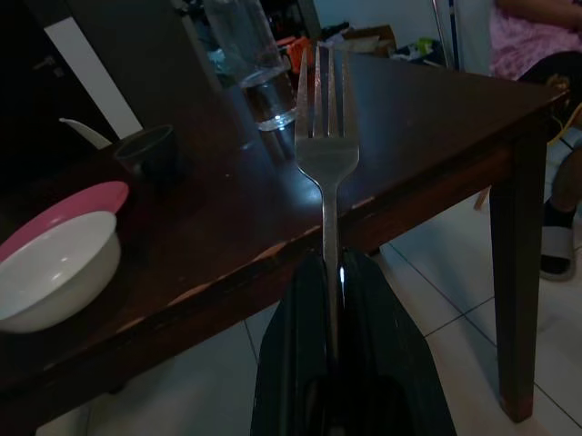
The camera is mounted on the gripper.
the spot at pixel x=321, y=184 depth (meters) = 0.126
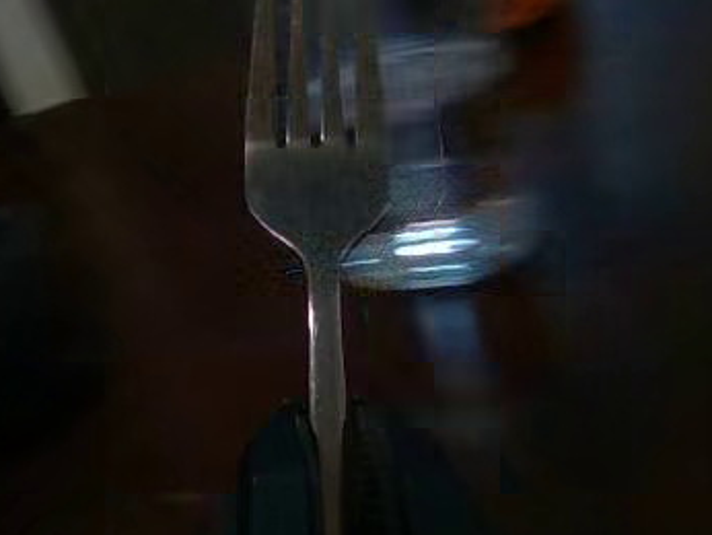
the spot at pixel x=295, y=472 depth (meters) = 0.084
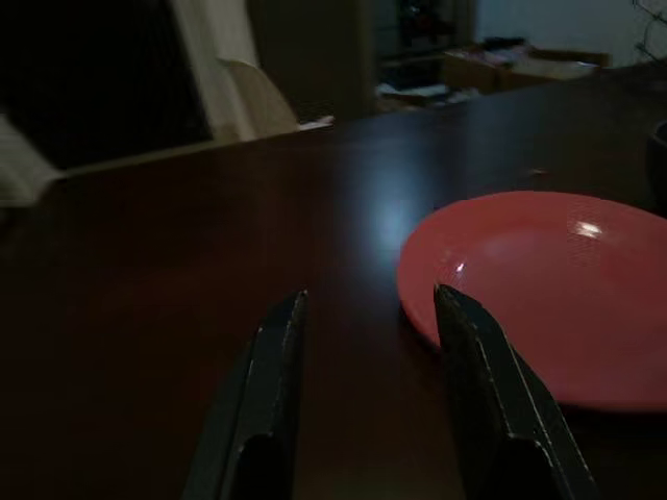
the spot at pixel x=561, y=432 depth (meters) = 0.067
